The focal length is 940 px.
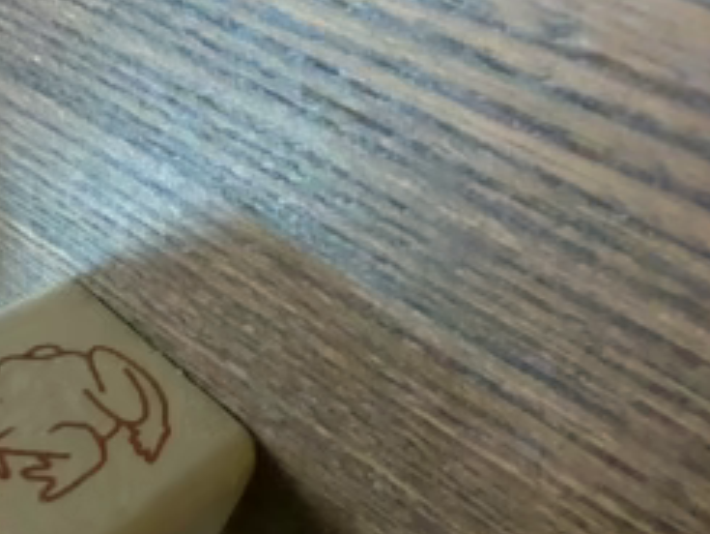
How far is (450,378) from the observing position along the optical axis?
82 mm

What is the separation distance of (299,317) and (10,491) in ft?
0.102

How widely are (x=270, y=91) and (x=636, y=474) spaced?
4.2cm

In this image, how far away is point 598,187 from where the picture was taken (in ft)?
0.232

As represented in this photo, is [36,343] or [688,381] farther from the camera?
[36,343]

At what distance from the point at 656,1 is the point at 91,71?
52mm

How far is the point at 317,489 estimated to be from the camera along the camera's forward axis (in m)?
0.095

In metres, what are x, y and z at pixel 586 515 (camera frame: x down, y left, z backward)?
(0.020, -0.018, -0.080)

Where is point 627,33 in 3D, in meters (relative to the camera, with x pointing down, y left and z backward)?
(-0.015, -0.017, -0.066)

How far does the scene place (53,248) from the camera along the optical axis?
0.339 feet

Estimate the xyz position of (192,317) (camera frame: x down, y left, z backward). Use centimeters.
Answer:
(0.5, 1.7, -9.6)

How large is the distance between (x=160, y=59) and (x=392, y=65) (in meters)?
0.024

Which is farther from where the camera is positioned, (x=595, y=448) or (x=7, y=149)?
(x=7, y=149)

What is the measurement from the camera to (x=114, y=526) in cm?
8.2

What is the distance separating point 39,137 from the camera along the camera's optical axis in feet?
0.323

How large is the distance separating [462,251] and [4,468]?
0.045 m

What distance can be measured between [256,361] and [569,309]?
3.2 cm

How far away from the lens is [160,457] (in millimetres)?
89

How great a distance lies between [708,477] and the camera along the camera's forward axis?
0.242ft

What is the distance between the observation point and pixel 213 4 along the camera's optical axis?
0.082 meters
